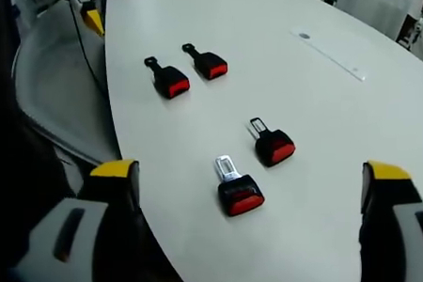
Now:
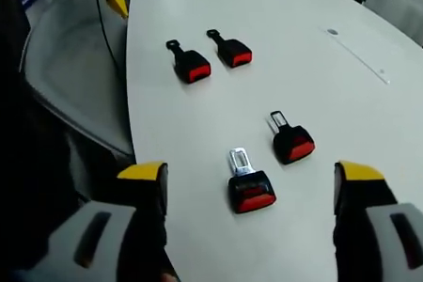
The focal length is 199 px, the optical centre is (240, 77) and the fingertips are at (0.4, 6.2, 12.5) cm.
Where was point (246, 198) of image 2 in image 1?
[236, 201]
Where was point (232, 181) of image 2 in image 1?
[221, 187]
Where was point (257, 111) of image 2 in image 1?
[236, 119]
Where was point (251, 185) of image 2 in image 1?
[239, 189]
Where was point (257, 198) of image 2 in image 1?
[246, 201]
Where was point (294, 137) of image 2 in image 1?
[274, 141]
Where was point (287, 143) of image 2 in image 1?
[268, 147]
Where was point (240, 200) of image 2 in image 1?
[230, 204]
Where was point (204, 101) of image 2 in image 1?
[185, 114]
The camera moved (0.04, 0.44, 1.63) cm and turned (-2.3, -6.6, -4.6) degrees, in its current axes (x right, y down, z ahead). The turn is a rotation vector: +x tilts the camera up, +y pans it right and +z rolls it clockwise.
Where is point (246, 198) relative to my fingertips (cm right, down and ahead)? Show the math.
Match in image 1: (236, 201)
Lens distortion: too large to triangulate
Estimated depth ≈ 19.8 cm
Right of the camera ≈ 0.6 cm
Down from the camera ≈ 13.9 cm
Offset = (right, down, depth) - fingertips = (0.6, 13.9, 19.8) - (0.4, 6.2, 12.5) = (0.2, 7.7, 7.3) cm
Between the fingers? no
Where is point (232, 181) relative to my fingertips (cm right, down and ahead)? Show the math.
Match in image 1: (221, 187)
Lens distortion: too large to triangulate
Estimated depth ≈ 21.4 cm
Right of the camera ≈ -1.0 cm
Down from the camera ≈ 12.5 cm
Offset = (right, down, depth) - fingertips = (-1.0, 12.5, 21.4) - (0.4, 6.2, 12.5) = (-1.4, 6.3, 8.9) cm
Between the fingers? no
